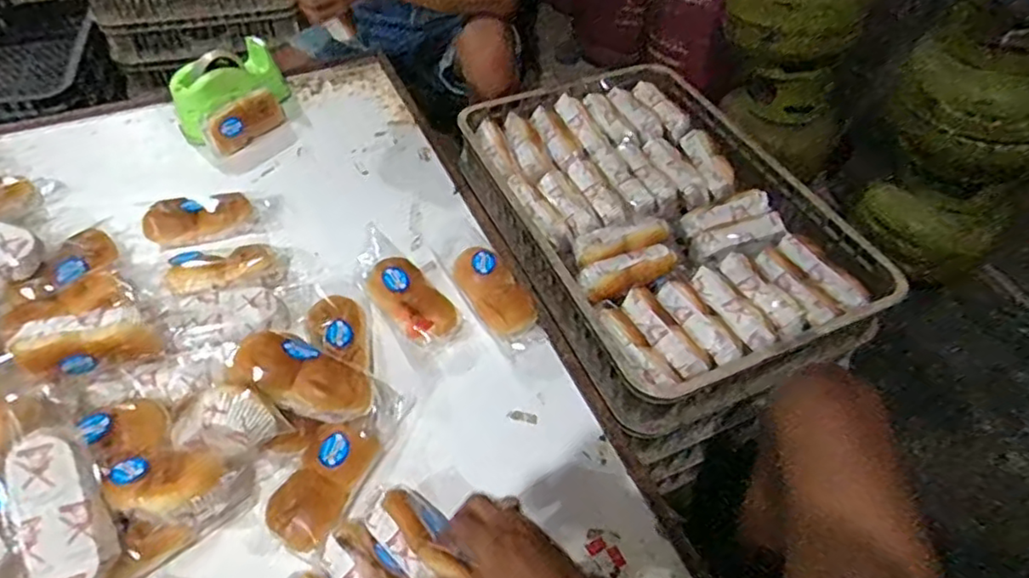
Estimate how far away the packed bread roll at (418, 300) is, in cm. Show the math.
Opposite edges: (375, 264), (447, 337)
True size ≈ 13.3 cm
Size in pixels = sqrt((447 - 375)^2 + (337 - 264)^2) = 103 px
Focal length ≈ 630 px
Depth = focal length * true size / size in pixels = 630 * 13.3 / 103 = 81.3 cm
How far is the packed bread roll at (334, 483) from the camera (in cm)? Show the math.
Opposite edges: (376, 413), (290, 550)
True size ≈ 17.4 cm
Size in pixels = sqrt((376 - 290)^2 + (550 - 413)^2) = 162 px
Depth = focal length * true size / size in pixels = 630 * 17.4 / 162 = 67.7 cm
